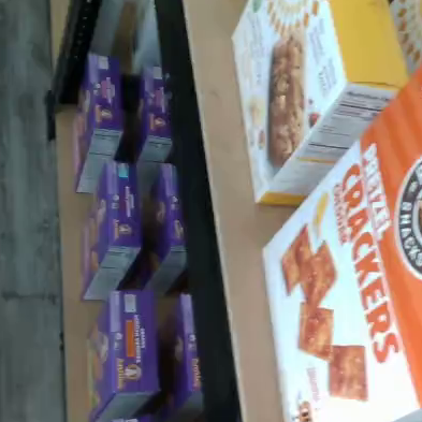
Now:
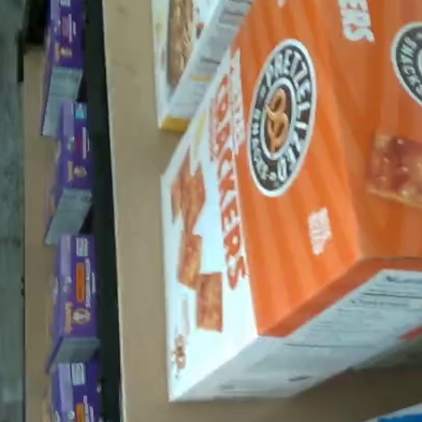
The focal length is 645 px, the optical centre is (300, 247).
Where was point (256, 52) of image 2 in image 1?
[399, 150]
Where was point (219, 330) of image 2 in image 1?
[362, 399]
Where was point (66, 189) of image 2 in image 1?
[111, 247]
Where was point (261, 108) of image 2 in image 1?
[411, 202]
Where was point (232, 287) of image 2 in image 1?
[380, 360]
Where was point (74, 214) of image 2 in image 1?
[117, 270]
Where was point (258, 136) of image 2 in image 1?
[409, 226]
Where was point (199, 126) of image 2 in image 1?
[319, 206]
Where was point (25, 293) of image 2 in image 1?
[65, 348]
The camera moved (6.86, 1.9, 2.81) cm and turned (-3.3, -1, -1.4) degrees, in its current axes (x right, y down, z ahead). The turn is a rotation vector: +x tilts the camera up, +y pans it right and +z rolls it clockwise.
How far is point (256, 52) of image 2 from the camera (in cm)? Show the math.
Same point in image 1: (399, 150)
Lens distortion: small
Without the rotation = (399, 150) rotated by (3.3, 1, 1.4) degrees = (414, 114)
Parallax in x = 414 - 256 = 158 px
Pixels from centre = 414 - 300 = 114 px
Depth = (focal length · move right - pixels from centre · move ahead) / parallax = (645 · 6.86 - 114 · 2.81) / 158 = (4424.7 - 320.34) / 158 = 4104.36 / 158 = 26.0 cm
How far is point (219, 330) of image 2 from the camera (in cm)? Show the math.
Same point in image 1: (362, 399)
Lens distortion: small
Without the rotation = (362, 399) rotated by (3.3, 1, 1.4) degrees = (369, 362)
Parallax in x = 369 - 219 = 150 px
Pixels from centre = 369 - 300 = 69 px
Depth = (focal length · move right - pixels from centre · move ahead) / parallax = (645 · 6.86 - 69 · 2.81) / 150 = (4424.7 - 193.89) / 150 = 4230.81 / 150 = 28.2 cm
